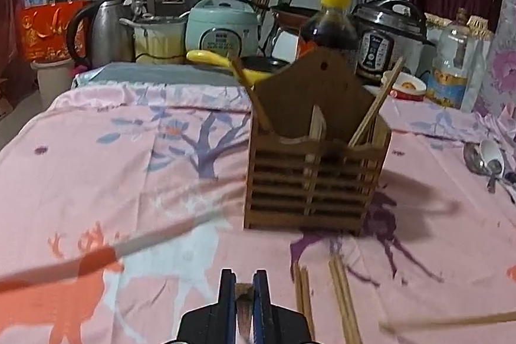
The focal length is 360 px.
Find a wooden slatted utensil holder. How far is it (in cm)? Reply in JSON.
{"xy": [316, 166], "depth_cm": 37.6}
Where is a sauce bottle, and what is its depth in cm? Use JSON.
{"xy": [328, 24], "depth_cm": 37.6}
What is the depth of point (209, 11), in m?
0.942
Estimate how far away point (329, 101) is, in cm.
39.5
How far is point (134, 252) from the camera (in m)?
0.366
